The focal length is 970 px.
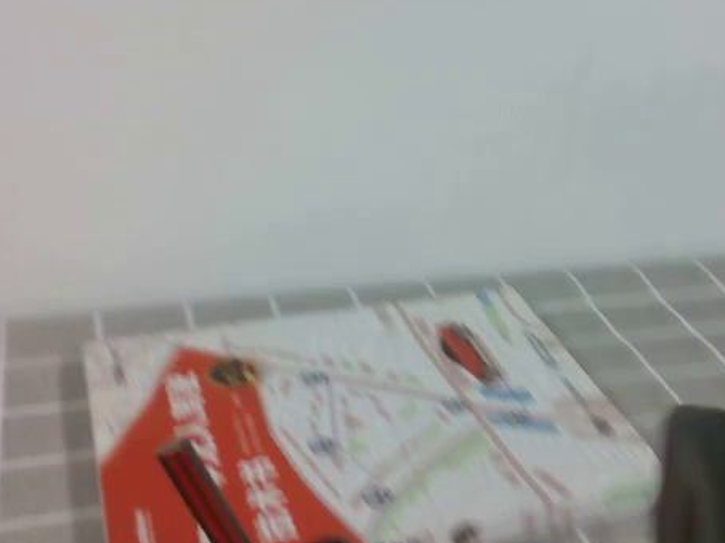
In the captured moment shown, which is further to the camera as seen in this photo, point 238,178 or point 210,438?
point 238,178

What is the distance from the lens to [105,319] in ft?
1.806

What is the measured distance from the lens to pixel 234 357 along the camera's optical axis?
49.5 cm

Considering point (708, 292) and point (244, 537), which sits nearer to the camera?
point (244, 537)

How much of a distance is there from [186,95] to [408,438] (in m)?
0.210

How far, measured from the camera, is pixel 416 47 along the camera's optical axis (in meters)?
0.523

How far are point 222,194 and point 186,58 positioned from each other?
81 millimetres

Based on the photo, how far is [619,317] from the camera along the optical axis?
58.0cm

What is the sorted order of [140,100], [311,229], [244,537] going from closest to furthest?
[244,537], [140,100], [311,229]

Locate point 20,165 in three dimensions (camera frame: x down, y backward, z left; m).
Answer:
(-0.054, -0.505, 0.174)

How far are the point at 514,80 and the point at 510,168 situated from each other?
5.7cm

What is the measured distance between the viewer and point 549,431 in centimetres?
45.9

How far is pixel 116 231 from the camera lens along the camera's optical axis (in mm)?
538

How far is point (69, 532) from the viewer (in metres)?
0.411

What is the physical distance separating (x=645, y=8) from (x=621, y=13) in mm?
15

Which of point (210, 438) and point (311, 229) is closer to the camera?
point (210, 438)

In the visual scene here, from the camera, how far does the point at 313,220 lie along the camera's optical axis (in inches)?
22.26

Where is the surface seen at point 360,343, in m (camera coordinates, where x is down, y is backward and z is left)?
(0.038, -0.512, 0.001)

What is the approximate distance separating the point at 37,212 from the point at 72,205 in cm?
1.8

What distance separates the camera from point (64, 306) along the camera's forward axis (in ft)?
1.818

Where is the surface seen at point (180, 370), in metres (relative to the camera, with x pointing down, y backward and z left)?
(0.049, -0.483, 0.090)

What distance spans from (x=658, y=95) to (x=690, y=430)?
510 millimetres

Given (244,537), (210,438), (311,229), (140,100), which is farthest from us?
(311,229)
